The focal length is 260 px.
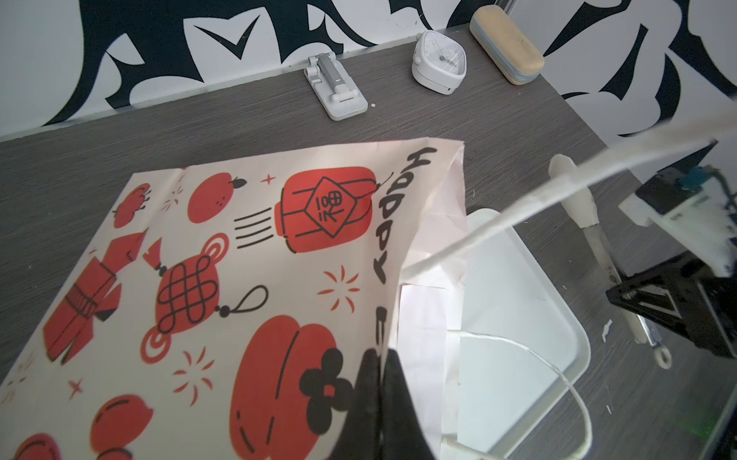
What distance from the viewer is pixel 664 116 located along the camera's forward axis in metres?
0.468

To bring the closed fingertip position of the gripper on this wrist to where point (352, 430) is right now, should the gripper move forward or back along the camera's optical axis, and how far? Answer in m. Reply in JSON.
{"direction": "back", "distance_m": 0.032}

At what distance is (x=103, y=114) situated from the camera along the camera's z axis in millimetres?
344

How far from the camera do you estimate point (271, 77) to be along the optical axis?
1.317 ft

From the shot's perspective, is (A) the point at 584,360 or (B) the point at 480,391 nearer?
(B) the point at 480,391

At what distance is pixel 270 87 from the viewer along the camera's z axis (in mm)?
394

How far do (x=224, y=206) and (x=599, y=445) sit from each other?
45.8cm

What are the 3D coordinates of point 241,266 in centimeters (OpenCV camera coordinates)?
(-8.6, 2.7, 16.2)

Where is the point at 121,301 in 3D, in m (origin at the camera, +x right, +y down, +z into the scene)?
(-0.182, 0.054, 0.182)

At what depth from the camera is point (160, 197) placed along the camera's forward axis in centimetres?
22.7

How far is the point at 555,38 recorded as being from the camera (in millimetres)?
559

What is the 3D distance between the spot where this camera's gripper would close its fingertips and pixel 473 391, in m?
0.257

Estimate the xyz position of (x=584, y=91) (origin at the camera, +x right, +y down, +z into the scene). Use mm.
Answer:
(445, -260, 554)

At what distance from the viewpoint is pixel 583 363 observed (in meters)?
0.327

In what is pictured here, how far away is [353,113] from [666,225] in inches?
15.00

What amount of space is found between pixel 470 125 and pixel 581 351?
350mm

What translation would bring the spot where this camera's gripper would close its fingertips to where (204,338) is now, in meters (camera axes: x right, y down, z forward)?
(-0.099, 0.013, 0.054)

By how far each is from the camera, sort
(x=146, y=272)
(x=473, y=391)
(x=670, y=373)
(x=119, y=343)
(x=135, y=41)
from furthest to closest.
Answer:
(x=670, y=373)
(x=135, y=41)
(x=473, y=391)
(x=146, y=272)
(x=119, y=343)

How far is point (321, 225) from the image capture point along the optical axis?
6.14 inches

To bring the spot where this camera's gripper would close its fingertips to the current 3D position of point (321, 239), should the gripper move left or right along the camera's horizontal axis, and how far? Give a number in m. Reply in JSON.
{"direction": "left", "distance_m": 0.032}

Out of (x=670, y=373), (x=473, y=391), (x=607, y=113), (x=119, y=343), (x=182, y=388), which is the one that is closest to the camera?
(x=182, y=388)

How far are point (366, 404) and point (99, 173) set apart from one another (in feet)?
1.333

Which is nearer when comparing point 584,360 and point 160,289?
point 160,289

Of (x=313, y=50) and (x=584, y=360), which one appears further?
(x=313, y=50)

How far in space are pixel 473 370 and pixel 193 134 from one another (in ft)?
1.472

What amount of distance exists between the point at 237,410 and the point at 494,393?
27.9cm

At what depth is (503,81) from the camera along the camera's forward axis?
513 mm
